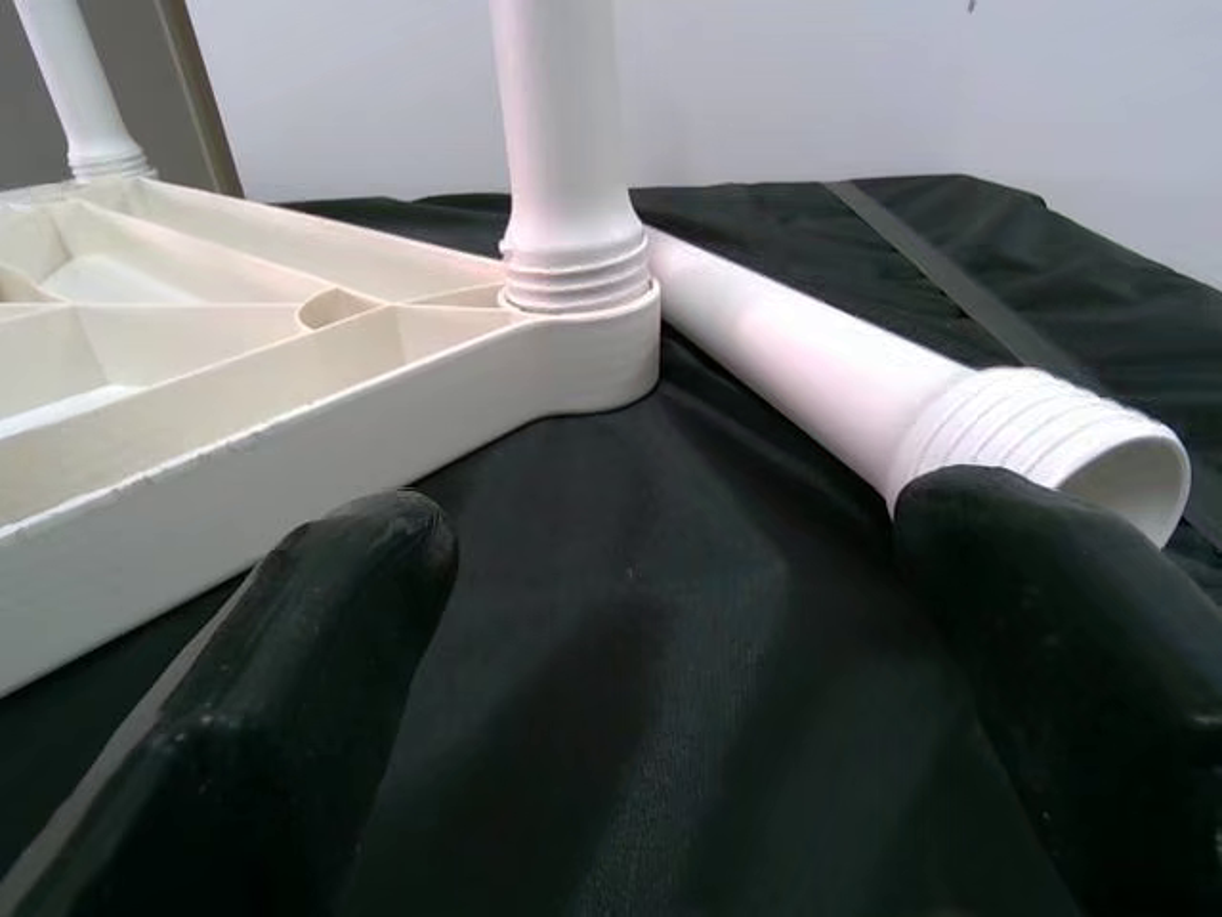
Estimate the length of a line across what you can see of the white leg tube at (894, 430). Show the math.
True size ≈ 3.4 cm
Opposite edges: (874, 486), (924, 349)
Size in pixels = √((924 − 874)² + (486 − 349)²) = 146 px
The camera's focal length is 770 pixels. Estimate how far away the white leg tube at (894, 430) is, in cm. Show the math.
Depth = focal length × true size ÷ size in pixels = 770 × 3.4 ÷ 146 = 17.9 cm
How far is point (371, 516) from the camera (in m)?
0.086
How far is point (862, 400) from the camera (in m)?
0.181
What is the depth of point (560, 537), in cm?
18.7
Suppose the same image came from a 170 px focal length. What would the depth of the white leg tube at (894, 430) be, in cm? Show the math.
Depth = focal length × true size ÷ size in pixels = 170 × 3.4 ÷ 146 = 4.0 cm
